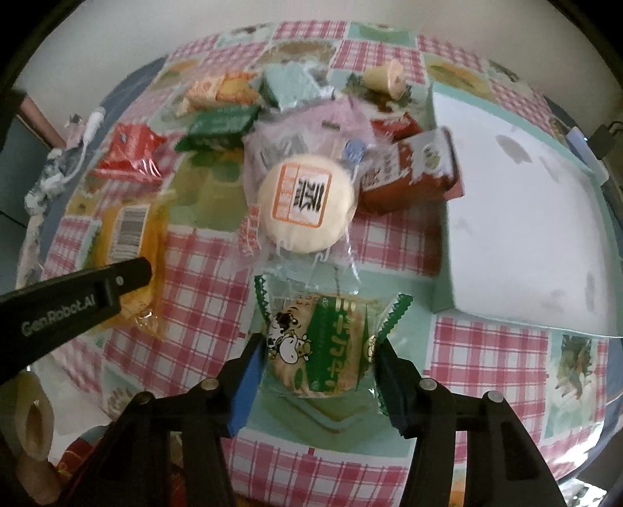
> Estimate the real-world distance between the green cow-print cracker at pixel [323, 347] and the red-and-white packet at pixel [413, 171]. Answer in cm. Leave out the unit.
10.8
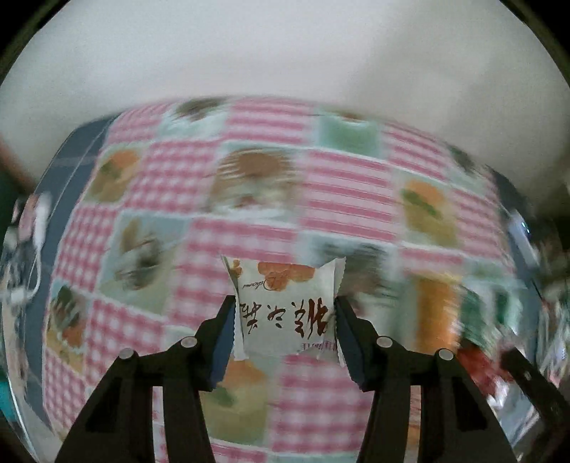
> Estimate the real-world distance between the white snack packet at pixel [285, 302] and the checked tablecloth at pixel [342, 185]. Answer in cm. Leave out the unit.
19.7
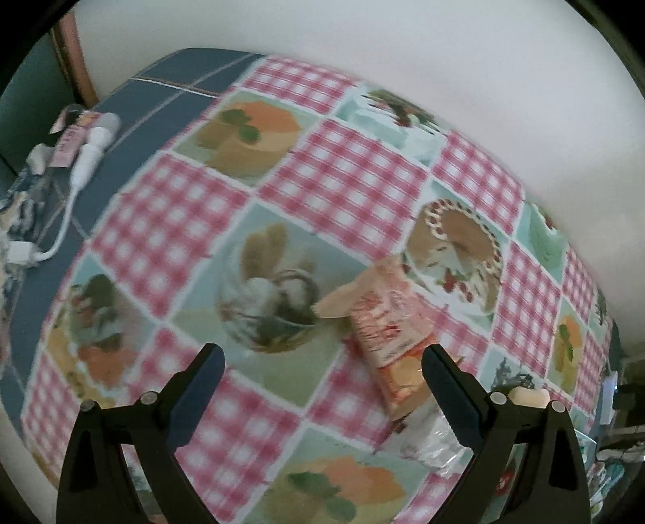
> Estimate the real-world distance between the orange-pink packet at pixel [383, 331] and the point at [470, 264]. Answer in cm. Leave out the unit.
13.0
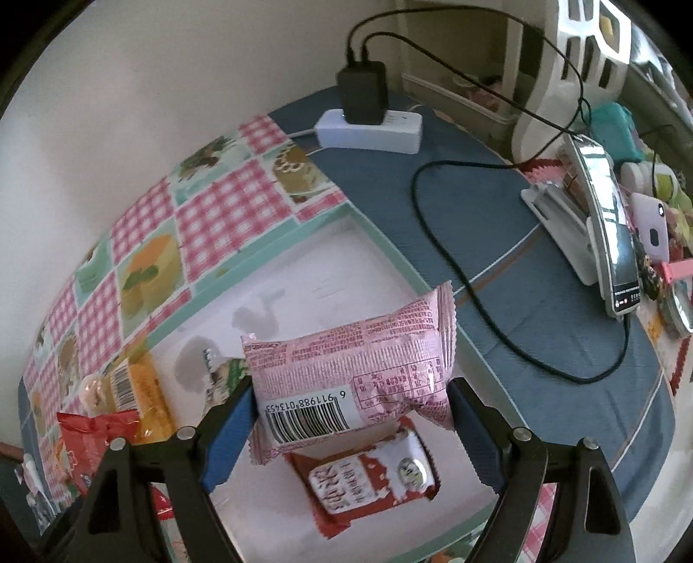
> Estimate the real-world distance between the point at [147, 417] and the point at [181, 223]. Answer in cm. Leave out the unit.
22.1
